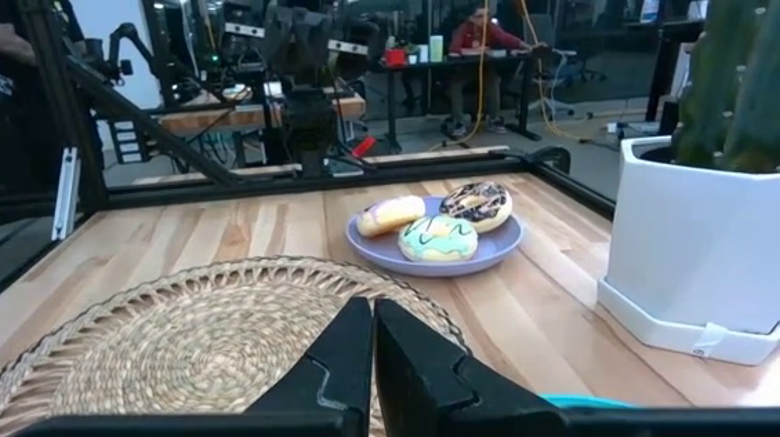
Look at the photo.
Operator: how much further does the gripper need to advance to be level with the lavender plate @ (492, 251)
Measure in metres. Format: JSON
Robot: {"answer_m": 0.352}
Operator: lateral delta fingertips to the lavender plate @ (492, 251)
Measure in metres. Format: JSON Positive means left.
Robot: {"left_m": -0.153}
